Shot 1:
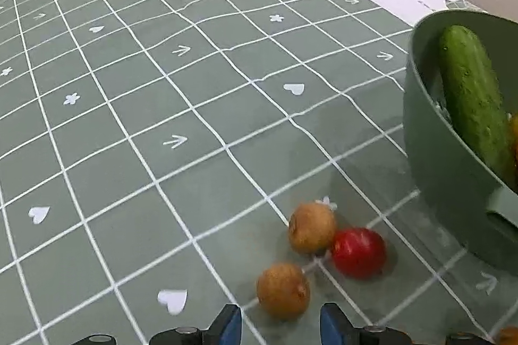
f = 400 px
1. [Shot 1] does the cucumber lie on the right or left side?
right
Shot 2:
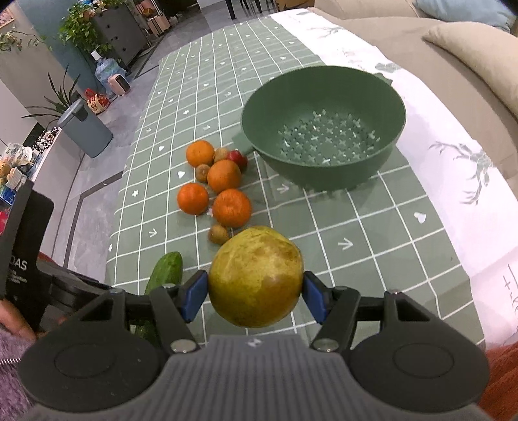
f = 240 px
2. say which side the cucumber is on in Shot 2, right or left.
left
